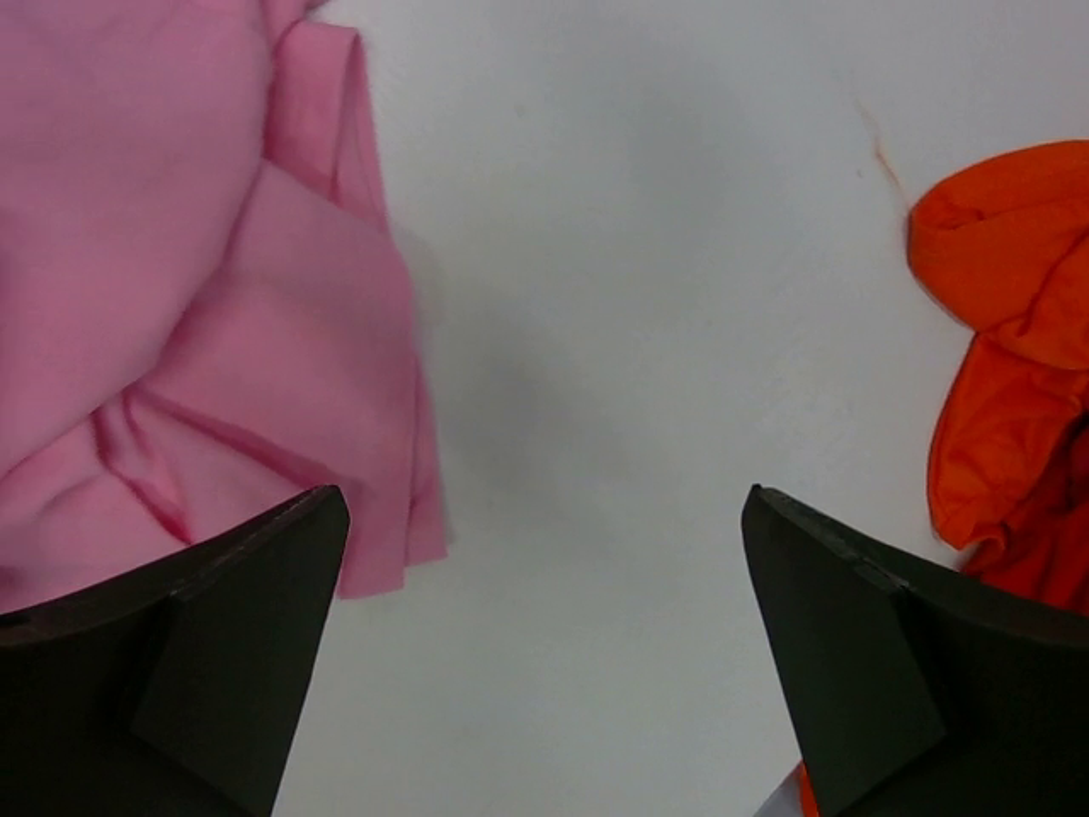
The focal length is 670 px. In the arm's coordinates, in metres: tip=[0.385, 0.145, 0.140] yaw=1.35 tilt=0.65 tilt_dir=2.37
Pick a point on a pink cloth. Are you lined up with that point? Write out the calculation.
Pink cloth: at (171, 307)
Spot straight below the gripper: (419, 360)
Gap right in the picture ~ -0.085 m
Gap up in the picture ~ 0.028 m
Picture right, in the arm's axes = (cos(yaw), sin(yaw)) = (cos(1.35), sin(1.35)) = (0.219, 0.976)
Picture up, in the arm's axes = (-sin(yaw), cos(yaw)) = (-0.976, 0.219)
Move = gap right * picture right + gap up * picture up = -0.085 * (0.219, 0.976) + 0.028 * (-0.976, 0.219) = (-0.046, -0.077) m
Goal = tip + move = (0.385, 0.145) + (-0.046, -0.077) = (0.339, 0.068) m
Length of the move = sqrt((-0.046)**2 + (-0.077)**2) = 0.090 m
Lined up (within 0.02 m)? 0.090 >= 0.02, so no
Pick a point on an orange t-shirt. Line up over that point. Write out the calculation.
Orange t-shirt: at (1004, 341)
Spot straight below the gripper: (419, 360)
Gap right in the picture ~ 0.324 m
Gap up in the picture ~ -0.018 m (as if seen from straight overhead; perspective puts the point's pixel above the landing spot)
Picture right, in the arm's axes = (cos(yaw), sin(yaw)) = (cos(1.35), sin(1.35)) = (0.219, 0.976)
Picture up, in the arm's axes = (-sin(yaw), cos(yaw)) = (-0.976, 0.219)
Move = gap right * picture right + gap up * picture up = 0.324 * (0.219, 0.976) + (-0.018) * (-0.976, 0.219) = (0.089, 0.312) m
Goal = tip + move = (0.385, 0.145) + (0.089, 0.312) = (0.474, 0.457) m
Length of the move = sqrt(0.089**2 + 0.312**2) = 0.324 m
Lined up to begin with (within 0.02 m)? 0.324 >= 0.02, so no
